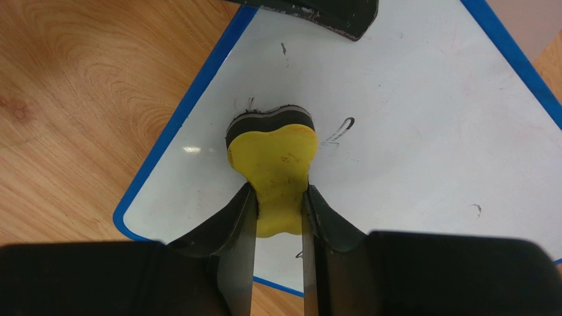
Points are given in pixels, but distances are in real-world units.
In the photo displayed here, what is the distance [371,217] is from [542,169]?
0.327 ft

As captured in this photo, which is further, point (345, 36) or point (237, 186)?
point (237, 186)

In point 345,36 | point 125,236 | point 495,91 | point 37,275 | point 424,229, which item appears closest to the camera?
point 37,275

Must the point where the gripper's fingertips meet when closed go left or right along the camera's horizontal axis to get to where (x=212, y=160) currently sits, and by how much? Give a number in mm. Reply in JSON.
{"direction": "left", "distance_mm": 35}

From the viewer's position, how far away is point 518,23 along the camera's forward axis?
31.6 centimetres

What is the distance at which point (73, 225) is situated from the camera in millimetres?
191

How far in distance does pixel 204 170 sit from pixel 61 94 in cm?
10.7

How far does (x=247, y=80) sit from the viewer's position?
0.411ft

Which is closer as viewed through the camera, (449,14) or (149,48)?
(449,14)

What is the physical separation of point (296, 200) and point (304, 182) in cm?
1.1

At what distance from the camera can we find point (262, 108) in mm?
133

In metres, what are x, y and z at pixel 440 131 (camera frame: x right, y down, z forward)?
(0.083, -0.013, 0.144)

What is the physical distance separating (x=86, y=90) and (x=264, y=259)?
0.547 ft

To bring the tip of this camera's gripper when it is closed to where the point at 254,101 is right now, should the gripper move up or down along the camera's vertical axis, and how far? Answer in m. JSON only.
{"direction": "up", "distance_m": 0.043}

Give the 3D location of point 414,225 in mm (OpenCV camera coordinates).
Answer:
(88, 44, 179)

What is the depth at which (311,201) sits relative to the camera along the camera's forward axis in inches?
4.50

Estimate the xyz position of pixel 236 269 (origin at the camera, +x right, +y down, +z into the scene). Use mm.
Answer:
(-11, 32, 79)

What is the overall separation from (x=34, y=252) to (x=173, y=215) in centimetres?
15.8

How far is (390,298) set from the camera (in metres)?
0.032

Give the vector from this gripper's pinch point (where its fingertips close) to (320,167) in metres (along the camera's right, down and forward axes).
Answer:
(0.024, -0.011, 0.004)

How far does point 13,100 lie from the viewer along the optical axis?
6.66 inches

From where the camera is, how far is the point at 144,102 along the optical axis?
195mm

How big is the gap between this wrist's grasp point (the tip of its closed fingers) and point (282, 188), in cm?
2.0

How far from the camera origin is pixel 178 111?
0.139 metres

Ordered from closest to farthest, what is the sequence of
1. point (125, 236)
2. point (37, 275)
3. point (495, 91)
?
point (37, 275)
point (495, 91)
point (125, 236)

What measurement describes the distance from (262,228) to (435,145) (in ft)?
0.331

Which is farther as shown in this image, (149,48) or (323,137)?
(149,48)
